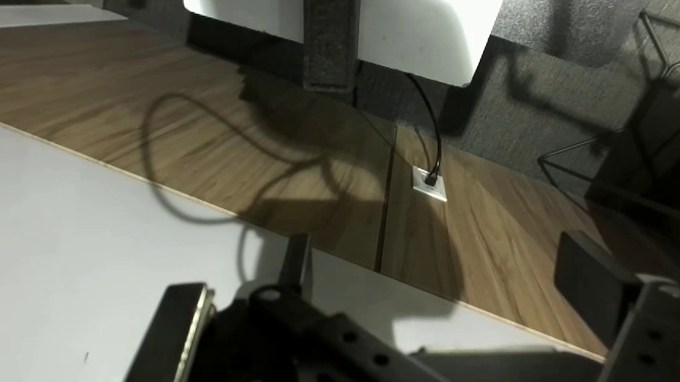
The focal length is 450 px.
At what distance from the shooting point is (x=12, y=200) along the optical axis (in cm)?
54.5

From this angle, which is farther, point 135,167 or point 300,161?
point 300,161

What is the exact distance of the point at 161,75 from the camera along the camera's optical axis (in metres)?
1.091

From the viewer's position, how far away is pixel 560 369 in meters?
0.089

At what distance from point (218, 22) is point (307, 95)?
356mm

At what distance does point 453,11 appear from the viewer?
42.1 centimetres

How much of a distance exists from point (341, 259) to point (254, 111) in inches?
22.14

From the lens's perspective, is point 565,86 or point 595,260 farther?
point 565,86

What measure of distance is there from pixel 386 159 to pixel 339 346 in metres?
1.044

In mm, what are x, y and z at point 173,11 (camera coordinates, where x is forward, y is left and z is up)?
(1421, 511, 550)

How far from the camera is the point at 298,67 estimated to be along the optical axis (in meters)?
1.427

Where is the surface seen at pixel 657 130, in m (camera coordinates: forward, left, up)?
(1.395, -0.999, 0.190)

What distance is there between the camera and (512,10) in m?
0.477

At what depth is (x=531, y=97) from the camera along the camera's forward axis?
1404 mm

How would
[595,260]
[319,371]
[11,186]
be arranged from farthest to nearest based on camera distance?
1. [11,186]
2. [595,260]
3. [319,371]

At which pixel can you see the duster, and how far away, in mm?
(331, 42), 418 mm

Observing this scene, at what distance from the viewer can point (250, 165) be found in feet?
2.735

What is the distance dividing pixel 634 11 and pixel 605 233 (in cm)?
89.5
